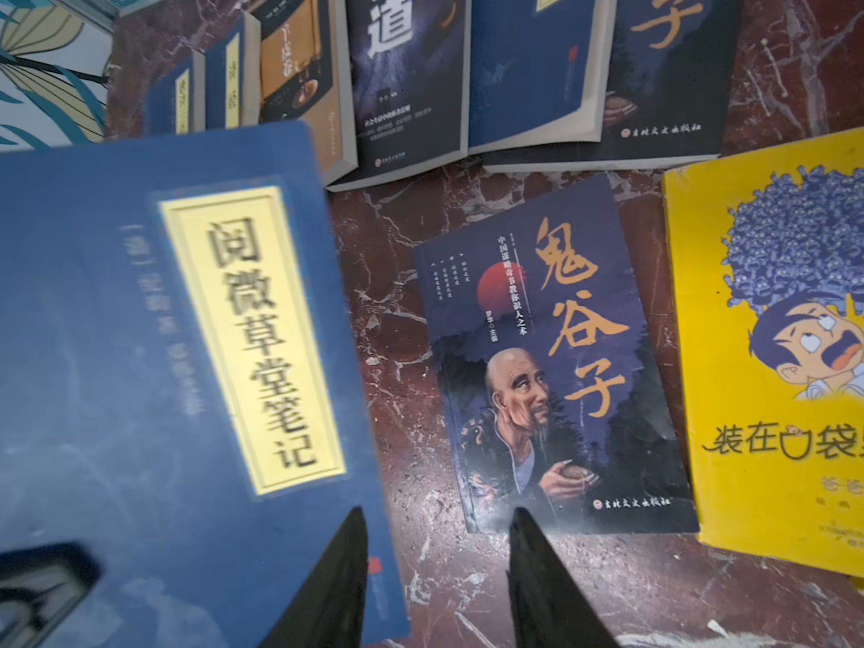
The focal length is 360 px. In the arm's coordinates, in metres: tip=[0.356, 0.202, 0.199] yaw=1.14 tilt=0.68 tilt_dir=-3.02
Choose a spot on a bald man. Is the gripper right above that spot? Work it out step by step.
Bald man: at (517, 400)
Spot straight below the gripper: (534, 422)
Offset right in the image ≈ -0.012 m
Offset up in the image ≈ 0.014 m
Image right, in the arm's axes = (cos(yaw), sin(yaw)) = (cos(1.14), sin(1.14)) = (0.418, 0.909)
Image up, in the arm's axes = (-sin(yaw), cos(yaw)) = (-0.909, 0.418)
Move = offset right × image right + offset up × image up = -0.012 × (0.418, 0.909) + 0.014 × (-0.909, 0.418) = (-0.018, -0.005) m
Goal = tip + move = (0.356, 0.202) + (-0.018, -0.005) = (0.338, 0.197) m
Length of the move = √((-0.018)² + (-0.005)²) = 0.019 m
Lined up (within 0.02 m)? 0.019 < 0.02, so yes
